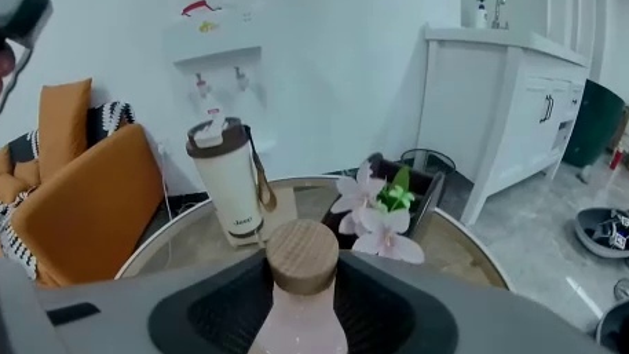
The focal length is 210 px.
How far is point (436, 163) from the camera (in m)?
0.993
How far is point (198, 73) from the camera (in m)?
0.504
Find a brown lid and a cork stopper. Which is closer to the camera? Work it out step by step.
Brown lid: pixel (236, 137), depth ≈ 25.8 cm
Cork stopper: pixel (303, 247), depth ≈ 8.9 cm
Comparison: 8.9 < 25.8
Closer: cork stopper
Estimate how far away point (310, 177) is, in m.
0.480
